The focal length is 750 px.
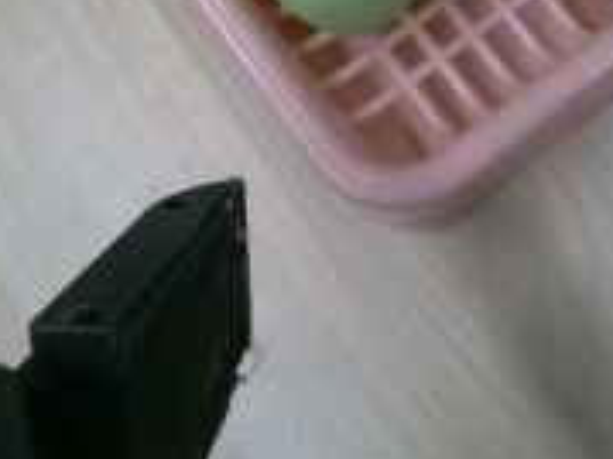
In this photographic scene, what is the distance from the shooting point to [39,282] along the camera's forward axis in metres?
0.192

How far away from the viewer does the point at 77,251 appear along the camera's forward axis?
19.0cm

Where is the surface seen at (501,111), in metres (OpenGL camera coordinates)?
(0.037, 0.022, -0.135)

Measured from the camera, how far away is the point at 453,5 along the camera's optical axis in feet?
0.503

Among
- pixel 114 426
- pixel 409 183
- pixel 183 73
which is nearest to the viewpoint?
pixel 114 426

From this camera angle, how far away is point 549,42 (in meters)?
0.153

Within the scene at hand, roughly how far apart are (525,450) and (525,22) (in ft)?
0.305

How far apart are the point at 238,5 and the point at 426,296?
74 millimetres

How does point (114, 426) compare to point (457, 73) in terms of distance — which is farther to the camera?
point (457, 73)

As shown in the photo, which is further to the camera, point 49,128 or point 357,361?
point 49,128

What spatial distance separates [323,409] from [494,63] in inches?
3.36

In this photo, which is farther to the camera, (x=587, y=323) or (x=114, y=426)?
(x=587, y=323)

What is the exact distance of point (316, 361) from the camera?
173 mm

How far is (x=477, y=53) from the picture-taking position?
0.154 m

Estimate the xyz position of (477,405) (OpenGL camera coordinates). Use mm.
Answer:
(38, -39, -163)

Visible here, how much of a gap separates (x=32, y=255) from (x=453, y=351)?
103 millimetres

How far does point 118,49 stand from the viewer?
7.50 inches

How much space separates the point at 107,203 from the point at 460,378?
3.67 inches

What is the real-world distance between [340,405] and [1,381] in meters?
0.109

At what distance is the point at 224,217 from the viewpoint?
9.1 centimetres

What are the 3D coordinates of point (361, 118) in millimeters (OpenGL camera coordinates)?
(12, 23, -156)

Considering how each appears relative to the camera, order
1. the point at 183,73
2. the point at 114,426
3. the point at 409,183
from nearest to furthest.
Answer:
the point at 114,426 < the point at 409,183 < the point at 183,73

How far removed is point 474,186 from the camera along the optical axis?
13.8 cm
